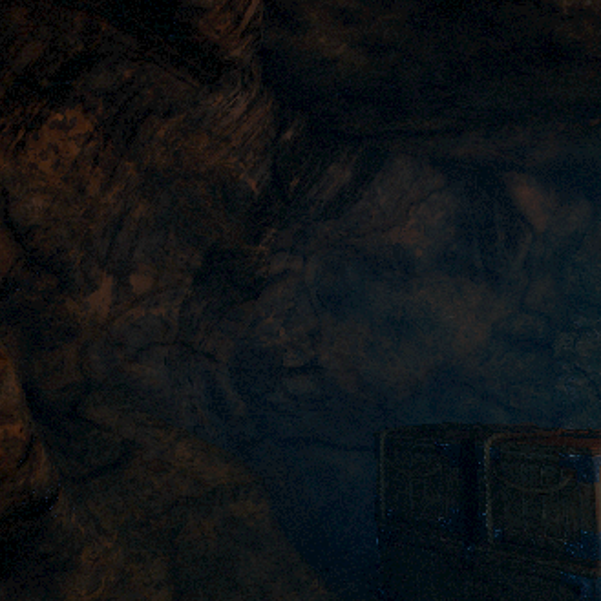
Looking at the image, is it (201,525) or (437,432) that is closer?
(201,525)

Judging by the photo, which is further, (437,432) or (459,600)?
(437,432)

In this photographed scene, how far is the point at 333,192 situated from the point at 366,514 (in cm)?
451

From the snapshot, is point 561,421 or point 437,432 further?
point 561,421

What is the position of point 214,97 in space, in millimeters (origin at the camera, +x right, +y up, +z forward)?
(-737, 1679, 4874)

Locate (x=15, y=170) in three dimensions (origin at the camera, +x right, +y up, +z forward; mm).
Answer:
(-1942, 875, 3834)

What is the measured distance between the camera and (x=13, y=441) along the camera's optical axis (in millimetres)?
2965

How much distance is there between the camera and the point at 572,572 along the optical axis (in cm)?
464

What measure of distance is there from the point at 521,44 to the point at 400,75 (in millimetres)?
1237

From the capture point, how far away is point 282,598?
4881 mm

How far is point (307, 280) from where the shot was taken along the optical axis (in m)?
8.32

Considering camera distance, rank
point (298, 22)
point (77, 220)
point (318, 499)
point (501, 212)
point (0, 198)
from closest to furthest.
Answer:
point (0, 198)
point (77, 220)
point (298, 22)
point (318, 499)
point (501, 212)

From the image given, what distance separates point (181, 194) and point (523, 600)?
190 inches

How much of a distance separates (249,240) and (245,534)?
3165mm

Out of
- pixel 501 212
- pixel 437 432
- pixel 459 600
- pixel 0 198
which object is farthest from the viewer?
pixel 501 212

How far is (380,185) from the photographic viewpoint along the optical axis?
800cm

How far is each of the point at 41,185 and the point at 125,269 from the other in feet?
6.09

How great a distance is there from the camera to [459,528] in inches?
210

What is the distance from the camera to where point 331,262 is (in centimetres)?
892

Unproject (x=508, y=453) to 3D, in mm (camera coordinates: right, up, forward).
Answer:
(1764, -1330, 5162)

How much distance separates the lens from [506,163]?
8.22 metres

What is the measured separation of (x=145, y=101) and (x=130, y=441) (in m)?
2.89

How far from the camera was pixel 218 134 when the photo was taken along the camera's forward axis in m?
5.41
